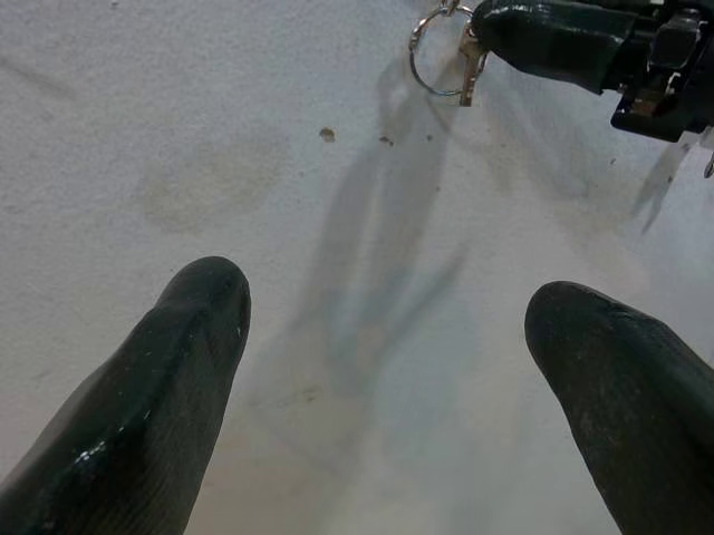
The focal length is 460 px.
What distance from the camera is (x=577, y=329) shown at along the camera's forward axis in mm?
84

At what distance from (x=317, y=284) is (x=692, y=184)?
0.298 metres

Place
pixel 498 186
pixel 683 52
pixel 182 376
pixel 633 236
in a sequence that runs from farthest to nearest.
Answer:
pixel 633 236
pixel 498 186
pixel 683 52
pixel 182 376

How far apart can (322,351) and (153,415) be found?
248 mm

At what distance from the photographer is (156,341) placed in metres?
0.067

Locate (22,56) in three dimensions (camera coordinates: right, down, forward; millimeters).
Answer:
(-133, -83, 178)

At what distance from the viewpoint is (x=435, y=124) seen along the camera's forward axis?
0.252 meters

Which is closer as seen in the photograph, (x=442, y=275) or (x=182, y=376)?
(x=182, y=376)

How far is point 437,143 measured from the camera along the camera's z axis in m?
0.258

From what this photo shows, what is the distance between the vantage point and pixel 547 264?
1.099 feet

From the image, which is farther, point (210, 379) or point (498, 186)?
point (498, 186)

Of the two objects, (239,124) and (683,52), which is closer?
(683,52)

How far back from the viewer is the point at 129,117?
0.200m

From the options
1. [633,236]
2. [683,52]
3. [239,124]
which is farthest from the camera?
[633,236]

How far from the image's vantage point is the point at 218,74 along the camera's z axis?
0.667 feet

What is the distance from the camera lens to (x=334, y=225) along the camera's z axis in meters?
0.261

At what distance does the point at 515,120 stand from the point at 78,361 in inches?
11.09

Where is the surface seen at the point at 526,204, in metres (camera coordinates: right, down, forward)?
(0.109, -0.042, 0.301)

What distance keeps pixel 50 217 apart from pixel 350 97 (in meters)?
0.152

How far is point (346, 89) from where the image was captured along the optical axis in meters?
0.226

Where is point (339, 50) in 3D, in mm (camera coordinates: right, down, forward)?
(-10, -103, 216)

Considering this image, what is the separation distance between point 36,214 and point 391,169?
0.175 m

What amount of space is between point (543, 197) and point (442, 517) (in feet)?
1.113
